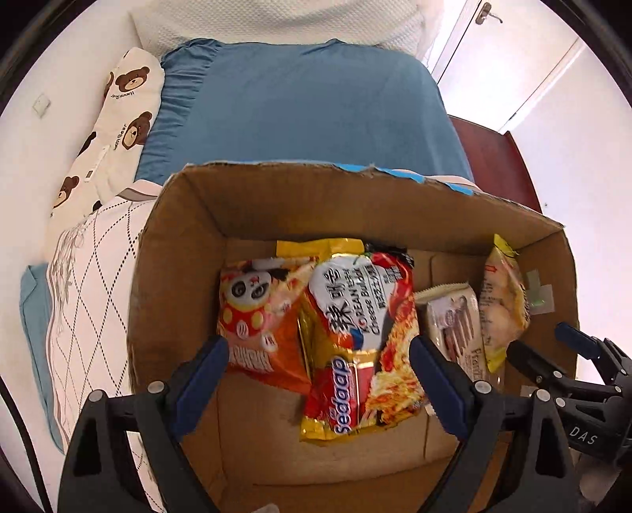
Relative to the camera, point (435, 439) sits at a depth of 7.2 inches.
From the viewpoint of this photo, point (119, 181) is 22.6 inches away.
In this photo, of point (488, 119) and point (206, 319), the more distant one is point (488, 119).
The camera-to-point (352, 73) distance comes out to 29.0 inches.
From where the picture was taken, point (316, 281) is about 6.7 inches away.
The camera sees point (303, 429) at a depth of 6.1 inches.
